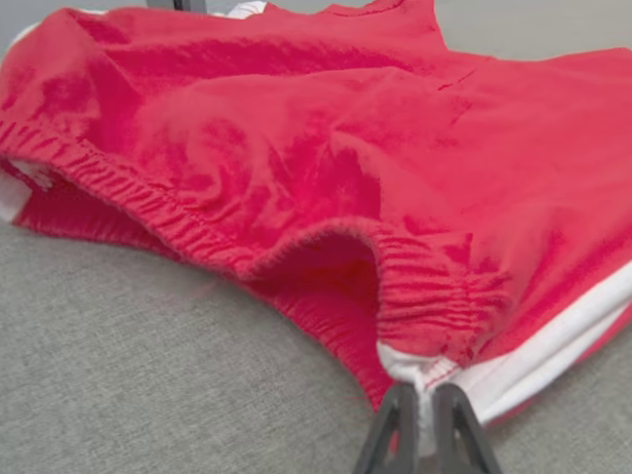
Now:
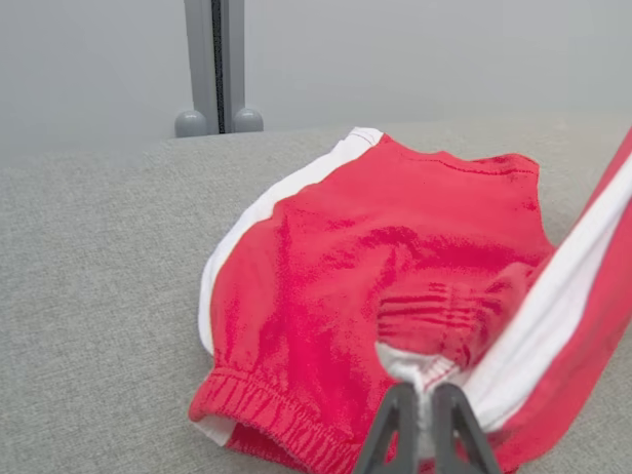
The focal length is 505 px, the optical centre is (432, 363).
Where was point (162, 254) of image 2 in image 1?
hidden
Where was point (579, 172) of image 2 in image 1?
[586, 34]
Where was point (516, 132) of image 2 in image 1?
[509, 2]
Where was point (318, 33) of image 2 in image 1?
out of view
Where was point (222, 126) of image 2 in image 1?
hidden
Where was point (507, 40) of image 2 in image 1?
out of view
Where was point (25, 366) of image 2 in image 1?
out of view
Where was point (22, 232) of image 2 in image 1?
out of view
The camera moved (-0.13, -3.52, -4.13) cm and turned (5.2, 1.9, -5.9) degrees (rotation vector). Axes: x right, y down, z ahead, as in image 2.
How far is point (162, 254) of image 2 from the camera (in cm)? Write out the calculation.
Match in image 1: hidden, so can't triangulate
Depth ≈ 26.2 cm
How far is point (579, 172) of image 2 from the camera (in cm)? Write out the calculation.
Match in image 1: (586, 34)
Lens distortion: too large to triangulate
Depth ≈ 45.0 cm
